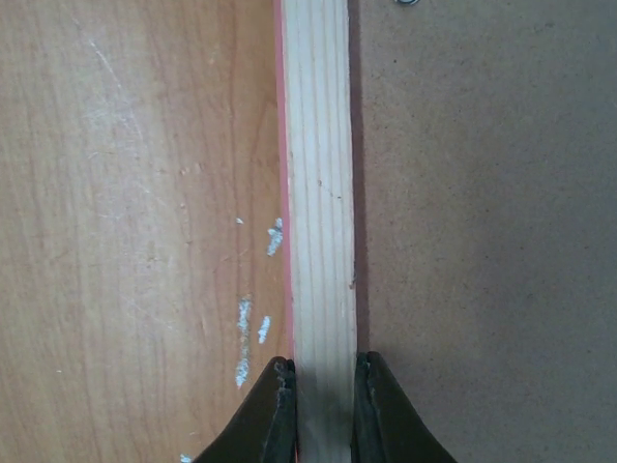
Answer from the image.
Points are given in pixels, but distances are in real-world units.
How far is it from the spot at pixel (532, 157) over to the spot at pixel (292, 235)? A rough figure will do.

10 centimetres

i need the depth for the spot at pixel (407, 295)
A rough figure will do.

14 centimetres

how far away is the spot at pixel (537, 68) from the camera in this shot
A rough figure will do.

14 centimetres

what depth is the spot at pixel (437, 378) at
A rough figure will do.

14 centimetres

